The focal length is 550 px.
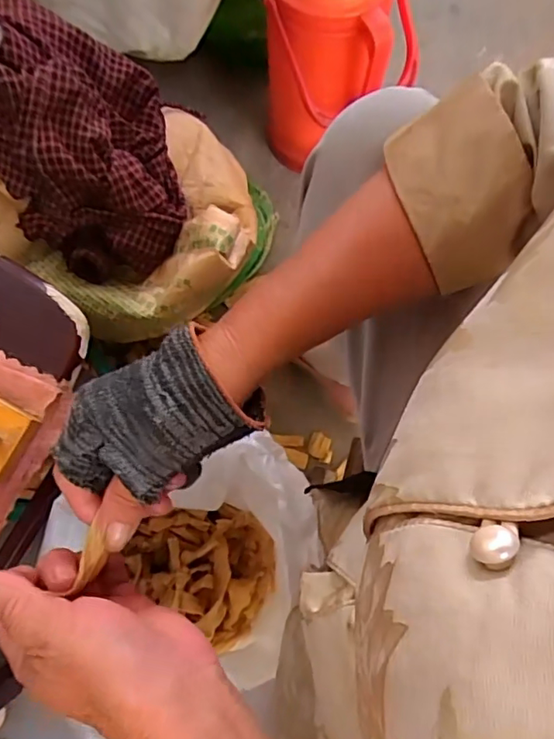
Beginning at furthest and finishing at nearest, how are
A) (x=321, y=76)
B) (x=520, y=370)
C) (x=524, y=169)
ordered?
(x=321, y=76) > (x=524, y=169) > (x=520, y=370)

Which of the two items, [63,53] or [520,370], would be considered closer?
[520,370]

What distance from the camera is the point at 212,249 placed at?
1.824ft

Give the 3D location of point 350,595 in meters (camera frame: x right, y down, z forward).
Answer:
(0.037, 0.112, 0.268)

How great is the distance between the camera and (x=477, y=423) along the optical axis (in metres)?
0.164

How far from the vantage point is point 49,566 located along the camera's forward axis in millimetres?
278

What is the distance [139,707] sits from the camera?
0.719ft

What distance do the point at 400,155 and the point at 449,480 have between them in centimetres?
20.5

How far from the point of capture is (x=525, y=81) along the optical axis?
28.3 centimetres

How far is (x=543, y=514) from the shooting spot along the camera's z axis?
0.138 metres

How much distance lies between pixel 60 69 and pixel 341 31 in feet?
1.013

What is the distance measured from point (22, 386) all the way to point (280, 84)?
0.542 m

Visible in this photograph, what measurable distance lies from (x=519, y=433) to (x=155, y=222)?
534 millimetres

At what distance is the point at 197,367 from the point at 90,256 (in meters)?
0.410

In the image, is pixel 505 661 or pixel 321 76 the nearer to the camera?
pixel 505 661

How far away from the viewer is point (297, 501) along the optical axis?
1.686 feet

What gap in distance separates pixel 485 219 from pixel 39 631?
291 millimetres

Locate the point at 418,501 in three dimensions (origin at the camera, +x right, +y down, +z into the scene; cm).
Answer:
(4.2, 3.9, 16.1)

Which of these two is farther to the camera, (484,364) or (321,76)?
(321,76)

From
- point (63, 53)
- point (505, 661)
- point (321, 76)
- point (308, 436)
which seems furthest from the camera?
point (308, 436)

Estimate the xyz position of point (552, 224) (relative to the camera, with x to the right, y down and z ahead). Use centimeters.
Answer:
(8.9, -4.7, 18.2)

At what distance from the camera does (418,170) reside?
0.960ft

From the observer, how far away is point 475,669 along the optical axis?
0.386ft
